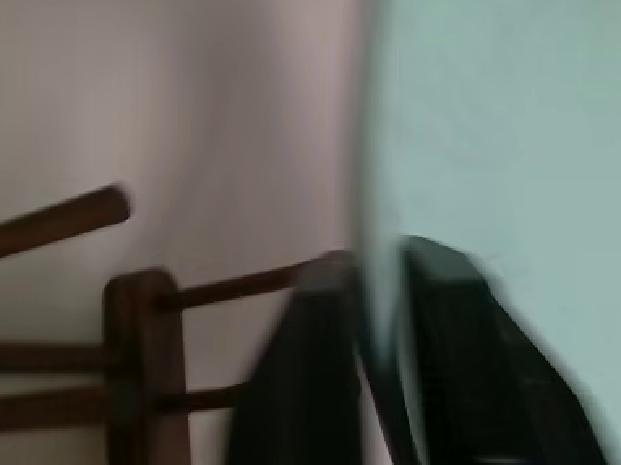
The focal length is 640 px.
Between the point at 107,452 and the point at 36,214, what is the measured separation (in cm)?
12.5

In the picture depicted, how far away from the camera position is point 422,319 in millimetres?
74

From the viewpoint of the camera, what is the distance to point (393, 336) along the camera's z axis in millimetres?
80

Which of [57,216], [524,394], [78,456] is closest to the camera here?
[524,394]

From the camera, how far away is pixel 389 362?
79 millimetres

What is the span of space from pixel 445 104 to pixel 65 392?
0.305 feet

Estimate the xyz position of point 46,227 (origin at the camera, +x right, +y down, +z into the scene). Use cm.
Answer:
(-5.6, -0.1, 13.4)

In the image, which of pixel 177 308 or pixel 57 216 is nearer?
pixel 57 216

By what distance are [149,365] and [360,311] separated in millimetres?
172

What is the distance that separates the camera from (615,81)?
0.13 meters

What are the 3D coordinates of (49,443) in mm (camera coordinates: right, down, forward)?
(-86, 69, 210)

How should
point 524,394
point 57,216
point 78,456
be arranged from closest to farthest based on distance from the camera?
1. point 524,394
2. point 57,216
3. point 78,456

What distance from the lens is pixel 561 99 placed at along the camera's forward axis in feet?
0.41

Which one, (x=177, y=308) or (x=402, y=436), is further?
(x=177, y=308)

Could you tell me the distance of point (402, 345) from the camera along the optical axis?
0.260 ft

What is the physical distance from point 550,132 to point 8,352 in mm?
168

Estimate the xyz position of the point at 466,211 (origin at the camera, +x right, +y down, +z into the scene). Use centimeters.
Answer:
(2.7, -0.4, 11.0)

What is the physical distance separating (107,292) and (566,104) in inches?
6.95

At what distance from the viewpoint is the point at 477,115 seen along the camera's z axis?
0.12 metres

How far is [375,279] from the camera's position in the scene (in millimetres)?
82

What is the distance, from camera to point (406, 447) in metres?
0.08

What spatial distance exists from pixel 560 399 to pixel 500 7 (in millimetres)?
80
